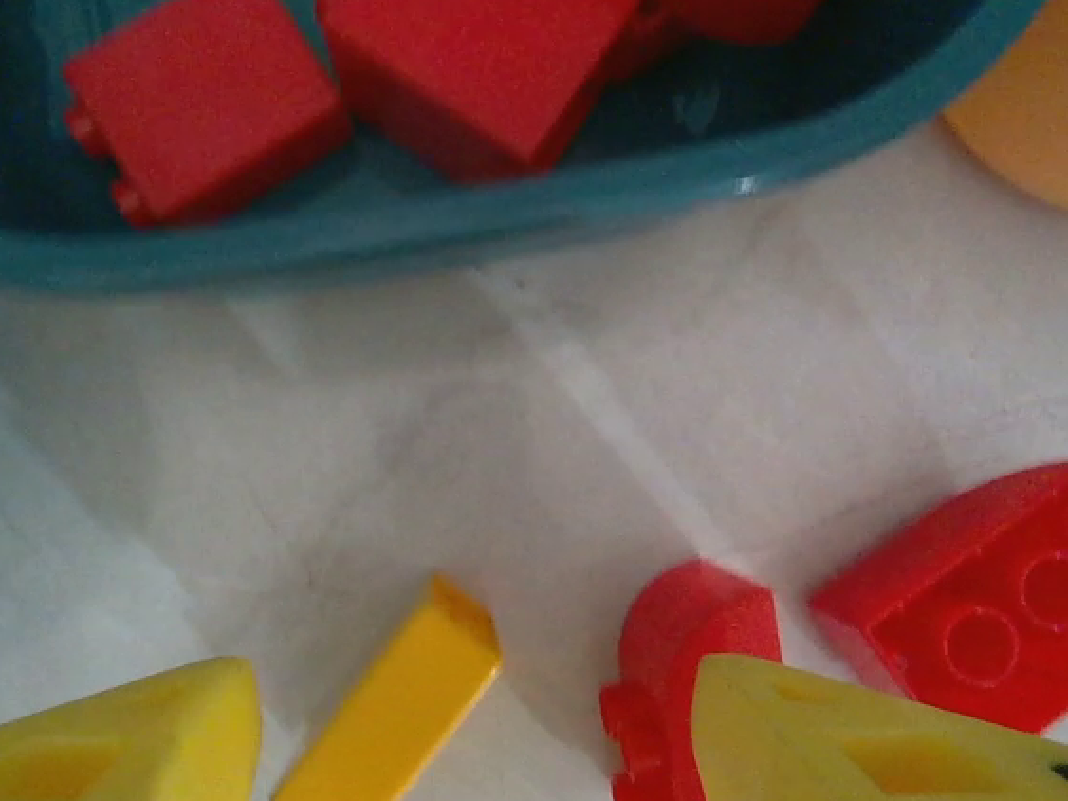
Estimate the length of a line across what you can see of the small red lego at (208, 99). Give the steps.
Actual span ≈ 3.8 cm
Edge pixels: (112, 159), (305, 40)
Apparent span = √((305 − 112)² + (159 − 40)²) = 227 px
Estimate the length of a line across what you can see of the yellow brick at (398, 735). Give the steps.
Actual span ≈ 1.5 cm
Edge pixels: (348, 698), (429, 758)
Apparent span = √((429 − 348)² + (758 − 698)²) = 101 px
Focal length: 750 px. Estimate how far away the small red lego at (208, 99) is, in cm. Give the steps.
Depth = focal length × actual span / apparent span = 750 × 3.8 / 227 = 12.6 cm
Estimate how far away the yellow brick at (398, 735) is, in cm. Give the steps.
Depth = focal length × actual span / apparent span = 750 × 1.5 / 101 = 11.1 cm
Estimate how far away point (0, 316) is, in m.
0.14
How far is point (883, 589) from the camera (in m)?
0.12
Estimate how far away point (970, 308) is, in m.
0.15
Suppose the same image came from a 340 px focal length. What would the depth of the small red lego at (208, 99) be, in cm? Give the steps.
Depth = focal length × actual span / apparent span = 340 × 3.8 / 227 = 5.7 cm
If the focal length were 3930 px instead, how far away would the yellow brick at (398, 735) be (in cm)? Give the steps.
Depth = focal length × actual span / apparent span = 3930 × 1.5 / 101 = 58.4 cm
